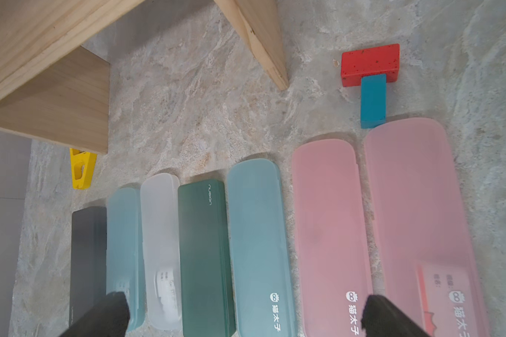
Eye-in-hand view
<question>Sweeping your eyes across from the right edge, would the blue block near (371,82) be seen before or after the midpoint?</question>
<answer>before</answer>
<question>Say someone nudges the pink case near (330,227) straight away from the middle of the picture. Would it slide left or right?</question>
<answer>right</answer>
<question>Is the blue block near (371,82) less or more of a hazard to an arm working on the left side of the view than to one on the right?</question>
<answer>less</answer>
